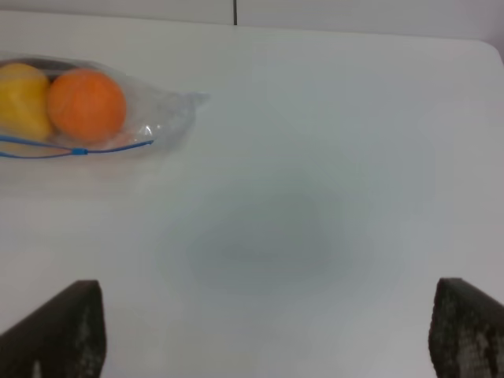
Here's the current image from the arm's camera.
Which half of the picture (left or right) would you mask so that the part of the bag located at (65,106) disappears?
left
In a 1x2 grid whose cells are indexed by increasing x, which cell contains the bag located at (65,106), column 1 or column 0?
column 0
